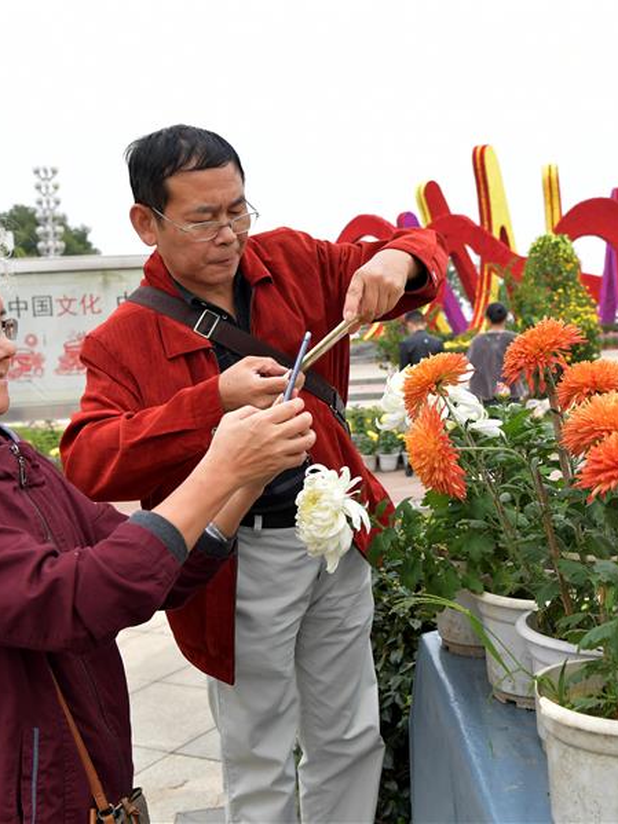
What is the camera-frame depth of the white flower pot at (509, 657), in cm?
160.1
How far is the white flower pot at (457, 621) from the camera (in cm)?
184.4
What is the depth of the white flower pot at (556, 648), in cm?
135.3
